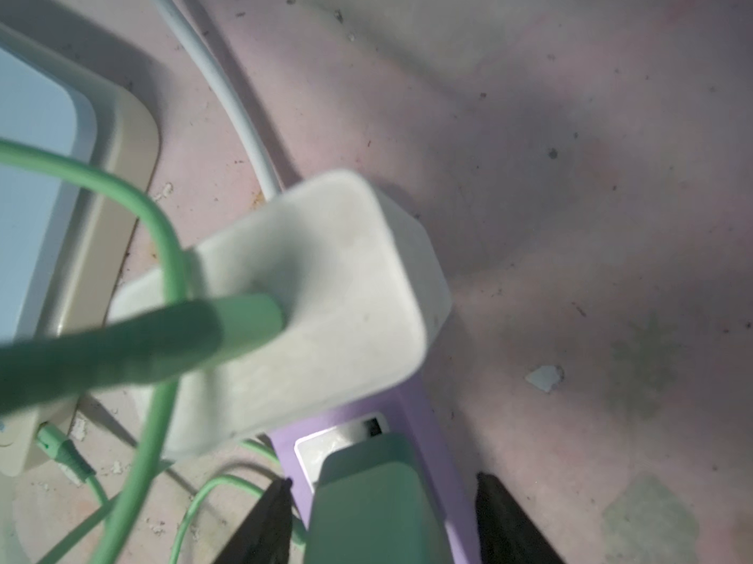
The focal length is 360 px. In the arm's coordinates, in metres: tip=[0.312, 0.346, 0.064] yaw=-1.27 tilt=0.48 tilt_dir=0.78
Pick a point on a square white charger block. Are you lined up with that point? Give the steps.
Square white charger block: pixel (329, 250)
Where the gripper would land: (377, 492)
Error right in the picture ≈ -0.001 m
Error up in the picture ≈ 0.058 m
Picture right, in the arm's axes = (cos(yaw), sin(yaw)) = (cos(-1.27), sin(-1.27)) = (0.296, -0.955)
Picture up, in the arm's axes = (-sin(yaw), cos(yaw)) = (0.955, 0.296)
Move = error right × picture right + error up × picture up = -0.001 × (0.296, -0.955) + 0.058 × (0.955, 0.296) = (0.055, 0.018) m
Goal = tip + move = (0.312, 0.346) + (0.055, 0.018) = (0.367, 0.364) m
Length of the move = √(0.055² + 0.018²) = 0.058 m
Lined up (within 0.02 m)? 0.058 ≥ 0.02, so no
